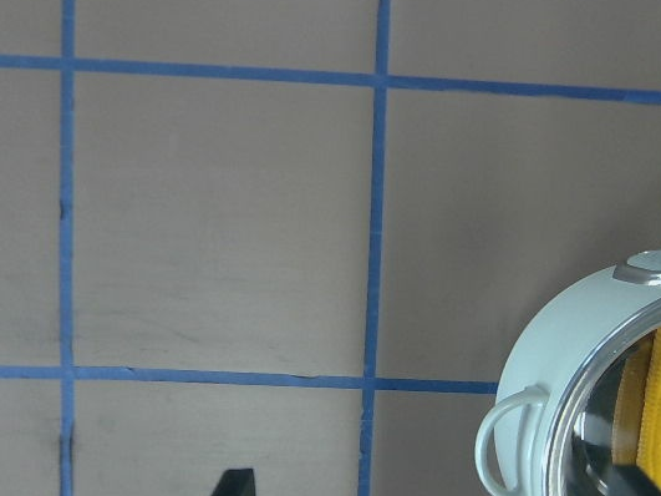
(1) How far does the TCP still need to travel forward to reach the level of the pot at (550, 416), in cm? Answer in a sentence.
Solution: Along the tool axis, the pot at (550, 416) sits beyond the tool tip by 17.8 centimetres.
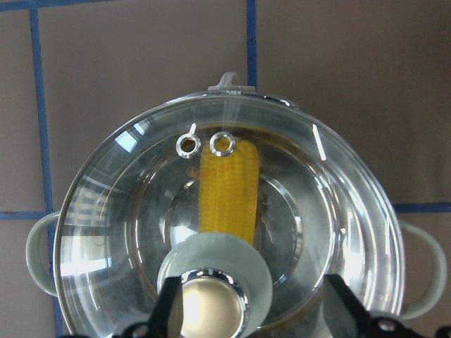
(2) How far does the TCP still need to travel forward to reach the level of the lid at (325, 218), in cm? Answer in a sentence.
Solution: Along the tool axis, the lid at (325, 218) sits beyond the tool tip by 11.5 centimetres.
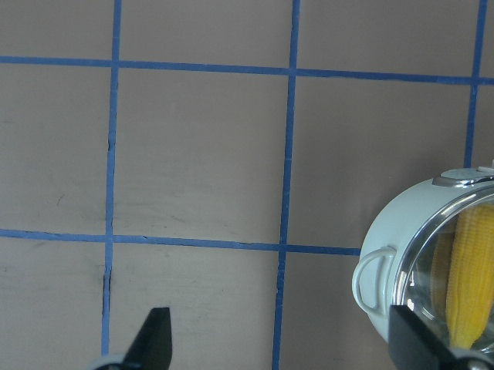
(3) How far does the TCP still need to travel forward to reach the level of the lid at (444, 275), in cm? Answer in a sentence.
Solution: Along the tool axis, the lid at (444, 275) sits beyond the tool tip by 27.7 centimetres.
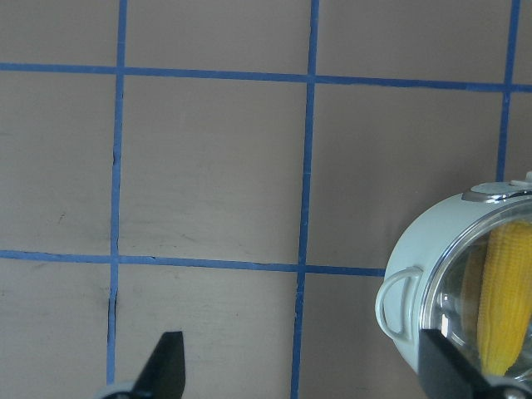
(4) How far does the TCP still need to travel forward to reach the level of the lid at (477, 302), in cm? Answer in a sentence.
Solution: Along the tool axis, the lid at (477, 302) sits beyond the tool tip by 27.9 centimetres.
